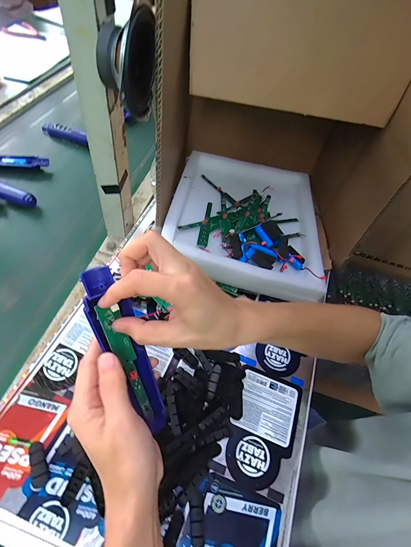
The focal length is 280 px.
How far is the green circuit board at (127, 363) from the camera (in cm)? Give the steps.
Edges: (107, 308), (149, 422)
Physical size: about 12.1 cm
Apparent size = sqrt((149 - 107)^2 + (422 - 308)^2) = 121 px
Depth = focal length * physical size / apparent size = 280 * 12.1 / 121 = 28.0 cm
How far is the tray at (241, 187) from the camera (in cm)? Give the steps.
Edges: (162, 229), (323, 263)
Physical size: about 33.3 cm
Apparent size = sqrt((323 - 162)^2 + (263 - 229)^2) = 165 px
Depth = focal length * physical size / apparent size = 280 * 33.3 / 165 = 56.5 cm
